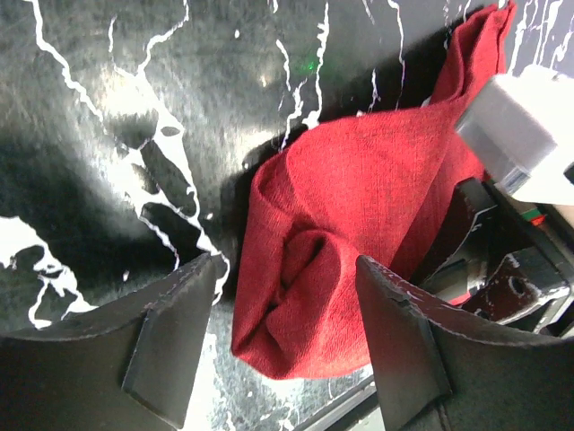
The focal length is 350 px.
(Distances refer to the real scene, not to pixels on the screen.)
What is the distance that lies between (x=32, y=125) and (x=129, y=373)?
0.261ft

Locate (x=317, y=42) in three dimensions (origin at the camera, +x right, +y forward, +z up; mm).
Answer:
(12, 150, 76)

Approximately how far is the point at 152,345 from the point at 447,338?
6.6 centimetres

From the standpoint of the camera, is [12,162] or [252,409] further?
[252,409]

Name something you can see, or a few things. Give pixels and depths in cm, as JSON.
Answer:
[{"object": "napkin", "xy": [360, 180], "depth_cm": 17.3}]

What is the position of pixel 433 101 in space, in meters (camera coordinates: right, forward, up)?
(0.084, 0.200, 0.067)

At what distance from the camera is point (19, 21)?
0.09 metres

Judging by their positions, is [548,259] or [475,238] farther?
[475,238]

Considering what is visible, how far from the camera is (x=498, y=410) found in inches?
2.27

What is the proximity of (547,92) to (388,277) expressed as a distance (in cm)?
7.7

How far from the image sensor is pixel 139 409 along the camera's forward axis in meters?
0.08

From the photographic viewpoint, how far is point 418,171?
0.18 meters

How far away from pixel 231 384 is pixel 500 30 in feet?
0.84

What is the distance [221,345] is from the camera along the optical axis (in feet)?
0.56

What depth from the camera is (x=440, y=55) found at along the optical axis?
7.90 inches

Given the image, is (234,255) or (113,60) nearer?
(113,60)

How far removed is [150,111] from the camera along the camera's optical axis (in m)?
0.12

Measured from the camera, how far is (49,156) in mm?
107
